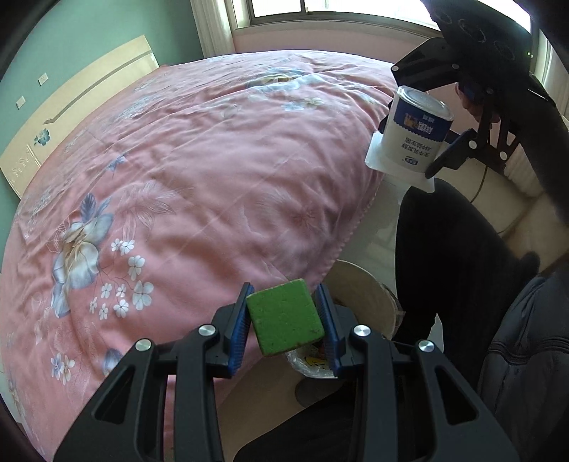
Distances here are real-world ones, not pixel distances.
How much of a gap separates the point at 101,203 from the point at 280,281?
35.7 cm

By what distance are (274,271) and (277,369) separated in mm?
533

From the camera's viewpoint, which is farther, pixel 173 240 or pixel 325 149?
pixel 325 149

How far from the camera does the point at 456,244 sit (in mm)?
279

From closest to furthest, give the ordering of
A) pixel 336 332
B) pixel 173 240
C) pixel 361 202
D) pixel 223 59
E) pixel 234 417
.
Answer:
1. pixel 336 332
2. pixel 173 240
3. pixel 361 202
4. pixel 234 417
5. pixel 223 59

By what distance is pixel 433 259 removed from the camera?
0.336 metres

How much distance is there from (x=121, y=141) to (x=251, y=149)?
0.452 metres

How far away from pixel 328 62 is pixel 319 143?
538 mm

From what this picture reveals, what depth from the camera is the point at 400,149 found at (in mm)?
136

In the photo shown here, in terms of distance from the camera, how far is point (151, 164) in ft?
1.071

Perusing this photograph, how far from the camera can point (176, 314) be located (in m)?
0.184

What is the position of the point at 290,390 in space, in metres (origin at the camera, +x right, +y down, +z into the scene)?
(0.011, 0.486, 0.560)

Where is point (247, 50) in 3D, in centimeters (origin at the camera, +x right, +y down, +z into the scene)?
(-35.9, -169.9, 143.0)

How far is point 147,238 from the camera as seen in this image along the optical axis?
0.224m

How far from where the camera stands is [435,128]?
0.345ft

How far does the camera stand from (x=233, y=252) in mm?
218

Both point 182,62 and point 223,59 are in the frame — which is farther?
point 182,62

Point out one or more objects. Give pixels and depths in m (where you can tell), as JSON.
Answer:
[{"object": "pink floral bedspread", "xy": [185, 170], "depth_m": 0.283}, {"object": "wooden headboard", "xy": [71, 106]}, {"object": "trash bin", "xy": [359, 302], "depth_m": 0.525}, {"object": "green sponge block", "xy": [284, 316], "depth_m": 0.089}]
